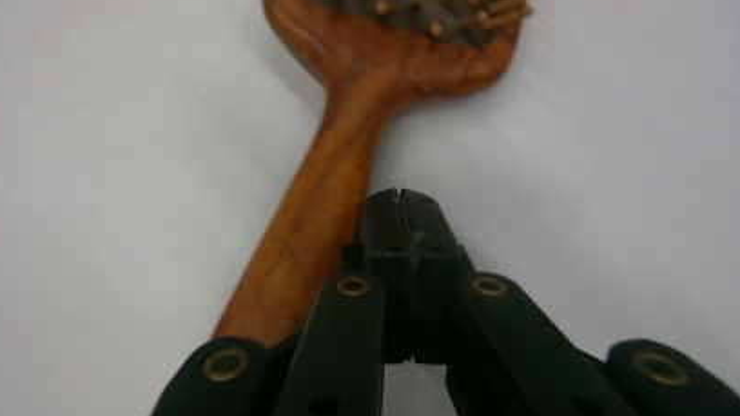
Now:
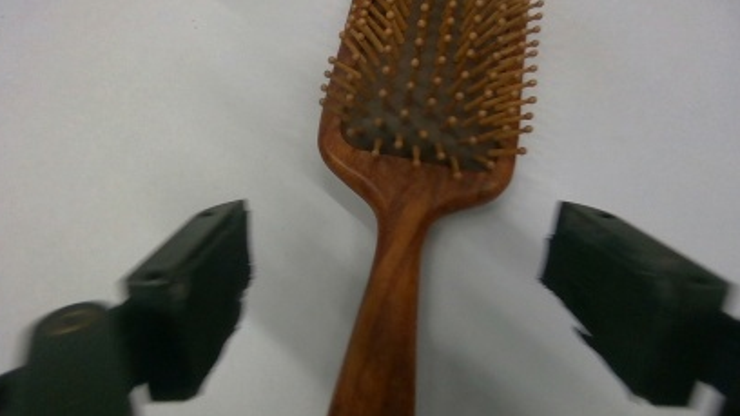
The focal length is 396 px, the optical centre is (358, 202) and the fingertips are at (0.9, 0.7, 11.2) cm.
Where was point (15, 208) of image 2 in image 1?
out of view
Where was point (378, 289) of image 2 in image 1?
[311, 170]
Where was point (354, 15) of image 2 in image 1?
out of view
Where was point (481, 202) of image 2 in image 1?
[466, 91]
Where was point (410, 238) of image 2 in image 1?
[365, 114]
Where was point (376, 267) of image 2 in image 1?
[315, 145]
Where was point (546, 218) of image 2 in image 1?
[547, 136]
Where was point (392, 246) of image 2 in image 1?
[339, 120]
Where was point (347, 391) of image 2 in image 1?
[245, 297]
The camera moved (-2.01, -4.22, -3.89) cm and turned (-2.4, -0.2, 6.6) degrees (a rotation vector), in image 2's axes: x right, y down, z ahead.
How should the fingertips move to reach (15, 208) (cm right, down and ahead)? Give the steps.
In image 1: out of view, so can't triangulate
Estimated depth: about 15.7 cm
Right of the camera: about -13.8 cm
Down from the camera: about 0.2 cm
From the fingertips = (right, down, depth) - fingertips = (-13.8, 0.2, 15.7) - (0.9, 0.7, 11.2) = (-14.7, -0.5, 4.5) cm
Between the fingers? no
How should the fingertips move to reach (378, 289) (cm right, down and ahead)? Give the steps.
In image 1: (311, 170)
Lens distortion: small
Without the rotation = (311, 170) rotated by (2.4, 0.2, -6.6) degrees = (308, 159)
Shift in y = 159 - 289 = -130 px
Pixels from centre = 159 - 202 = -43 px
Depth = (focal length * move down - pixels from centre * move ahead) / shift = (396 * (-4.22) - (-43) * (-3.89)) / (-130) = (-1671.12 - 167.27) / (-130) = -1838.39 / (-130) = 14.1 cm
Right of the camera = (x - centre x) * depth / focal length = (378 - 358) * 14.1 / 396 = 0.7 cm
Down from the camera = (y - centre y) * depth / focal length = (289 - 202) * 14.1 / 396 = 3.1 cm
From the fingertips = (right, down, depth) - fingertips = (0.7, 3.1, 14.1) - (0.9, 0.7, 11.2) = (-0.2, 2.4, 2.9) cm
Between the fingers? no
